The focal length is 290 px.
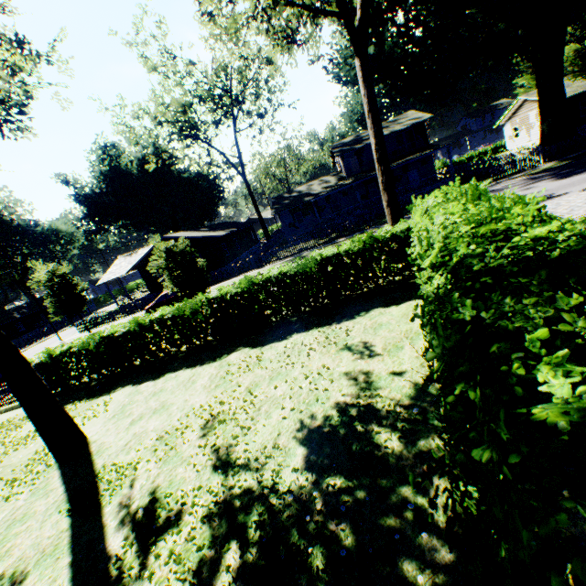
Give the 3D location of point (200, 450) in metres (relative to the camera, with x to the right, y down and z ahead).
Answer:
(-2.08, 3.57, 6.62)

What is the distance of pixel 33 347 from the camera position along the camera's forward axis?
130 feet

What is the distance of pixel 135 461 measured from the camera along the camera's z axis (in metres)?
7.18

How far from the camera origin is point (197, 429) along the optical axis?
7441 mm

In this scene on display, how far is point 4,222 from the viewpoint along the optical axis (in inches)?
2699

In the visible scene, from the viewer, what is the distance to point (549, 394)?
5.81 feet

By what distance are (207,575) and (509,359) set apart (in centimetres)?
485

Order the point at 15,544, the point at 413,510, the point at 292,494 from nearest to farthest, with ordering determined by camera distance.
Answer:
1. the point at 413,510
2. the point at 292,494
3. the point at 15,544

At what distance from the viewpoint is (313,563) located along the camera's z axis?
3.71 metres

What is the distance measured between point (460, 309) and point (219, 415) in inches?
271

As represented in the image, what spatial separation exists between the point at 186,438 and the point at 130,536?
2208mm

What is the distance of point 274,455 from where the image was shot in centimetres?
564

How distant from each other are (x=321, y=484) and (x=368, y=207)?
118ft

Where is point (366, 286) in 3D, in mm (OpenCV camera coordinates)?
(2915, -272, 11586)

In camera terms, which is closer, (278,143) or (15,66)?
(15,66)

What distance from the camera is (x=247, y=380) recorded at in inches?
349

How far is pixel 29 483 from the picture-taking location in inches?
311

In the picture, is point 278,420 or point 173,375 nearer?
point 278,420

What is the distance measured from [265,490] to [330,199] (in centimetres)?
3683

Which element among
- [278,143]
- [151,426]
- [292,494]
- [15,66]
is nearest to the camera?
[292,494]

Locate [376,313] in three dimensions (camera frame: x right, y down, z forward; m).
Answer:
(2.82, 0.69, 9.88)

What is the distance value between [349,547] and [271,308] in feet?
29.2

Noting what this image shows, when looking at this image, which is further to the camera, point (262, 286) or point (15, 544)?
point (262, 286)
